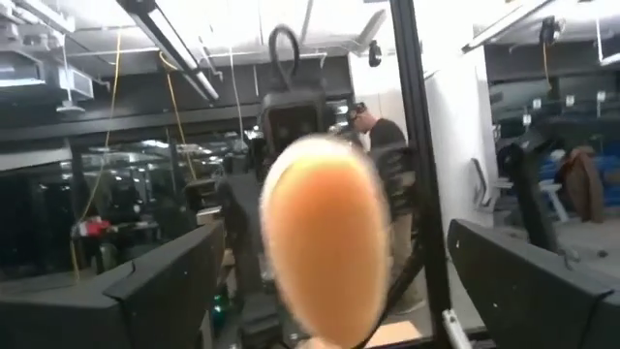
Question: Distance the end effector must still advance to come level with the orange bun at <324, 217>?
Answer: roughly 2.0 cm

